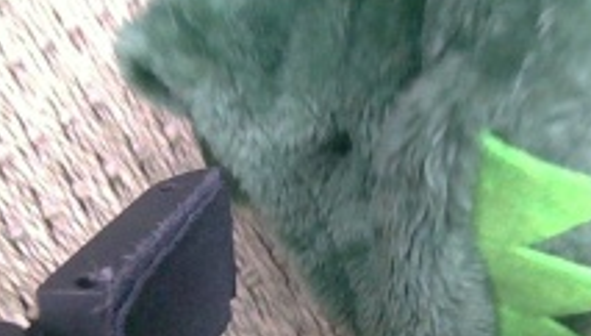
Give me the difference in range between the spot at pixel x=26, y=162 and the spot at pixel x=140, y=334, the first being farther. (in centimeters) The spot at pixel x=26, y=162 sits 13.2 cm further back.
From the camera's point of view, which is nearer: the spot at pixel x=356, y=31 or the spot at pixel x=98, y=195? Going with the spot at pixel x=356, y=31.
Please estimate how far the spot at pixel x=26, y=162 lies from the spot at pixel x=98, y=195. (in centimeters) They're about 2.6 cm apart.
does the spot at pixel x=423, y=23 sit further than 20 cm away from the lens No
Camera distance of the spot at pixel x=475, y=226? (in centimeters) 10.1 cm or so.
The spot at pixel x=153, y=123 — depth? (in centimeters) About 19.9 cm.
